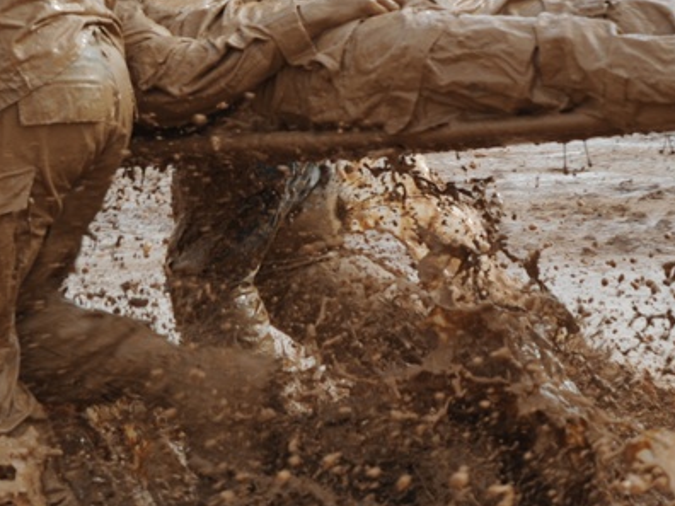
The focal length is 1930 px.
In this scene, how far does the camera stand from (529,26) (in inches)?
170

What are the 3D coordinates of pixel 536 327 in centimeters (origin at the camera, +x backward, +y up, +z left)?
(-502, -19, -52)

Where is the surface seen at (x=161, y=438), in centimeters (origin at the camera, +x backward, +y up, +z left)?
(-477, -45, 43)

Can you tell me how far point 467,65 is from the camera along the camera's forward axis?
4.29 meters

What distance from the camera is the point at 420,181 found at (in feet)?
17.2

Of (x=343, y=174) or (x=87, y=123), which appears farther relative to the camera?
(x=343, y=174)

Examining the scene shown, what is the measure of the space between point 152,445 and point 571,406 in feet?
3.37

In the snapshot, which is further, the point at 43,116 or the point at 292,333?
the point at 292,333

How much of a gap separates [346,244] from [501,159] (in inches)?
170

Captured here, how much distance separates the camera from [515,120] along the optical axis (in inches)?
169

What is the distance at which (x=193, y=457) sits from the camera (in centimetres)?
485

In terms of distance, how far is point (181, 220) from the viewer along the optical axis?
5519 millimetres

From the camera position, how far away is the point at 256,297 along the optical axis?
5.75 metres

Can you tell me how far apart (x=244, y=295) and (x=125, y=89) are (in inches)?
57.3

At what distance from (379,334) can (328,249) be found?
454mm

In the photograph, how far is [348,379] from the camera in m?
4.84

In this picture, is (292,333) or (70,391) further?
(292,333)

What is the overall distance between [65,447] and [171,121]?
84cm

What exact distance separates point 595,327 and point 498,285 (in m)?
1.11

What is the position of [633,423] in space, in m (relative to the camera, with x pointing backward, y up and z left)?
(-4.66, -0.41, -0.71)

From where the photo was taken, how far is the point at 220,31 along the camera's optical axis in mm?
4551
